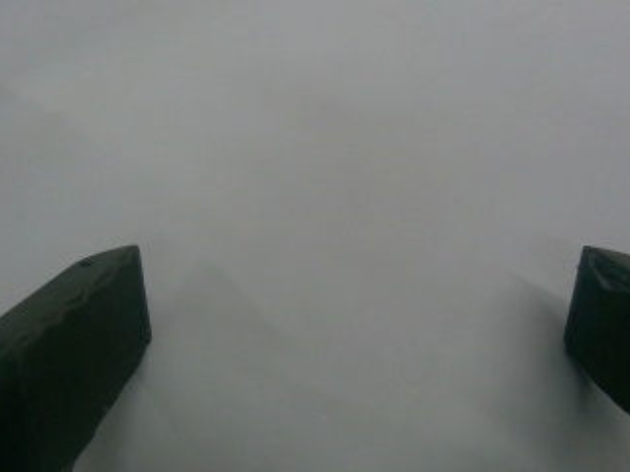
<question>which one is more distant the surface at (71, 406) or the surface at (249, 197)</question>
<answer>the surface at (249, 197)</answer>
<question>which one is more distant the surface at (465, 292) or the surface at (481, 113)</question>
<answer>the surface at (481, 113)</answer>
<question>Tell me the distance between the surface at (144, 203) and the surface at (420, 152). Answer in cm.</question>
<answer>about 7.8 cm</answer>
<question>Tell me the distance from the camera to the surface at (481, 299). Answer in cm.</question>
<answer>about 10.2 cm</answer>
<question>Along the viewing direction, how far away is the surface at (420, 152) (cm)?</question>
<answer>about 12.2 cm</answer>
<question>Find the distance between the surface at (144, 203) and the camera. Answer in cm.</question>
<answer>about 11.4 cm</answer>
<question>How far is the surface at (249, 197) to the surface at (465, 292) (cm)?</question>
<answer>about 6.0 cm</answer>
